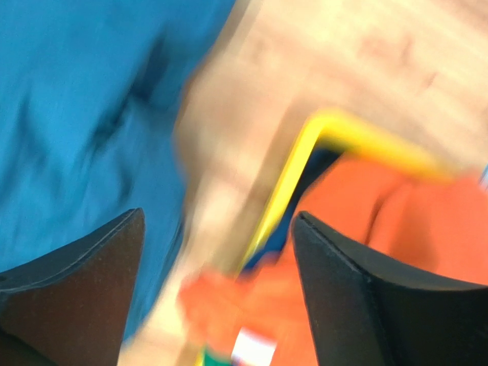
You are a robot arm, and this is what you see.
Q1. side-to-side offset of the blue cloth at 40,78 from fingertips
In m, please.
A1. 0.150 left

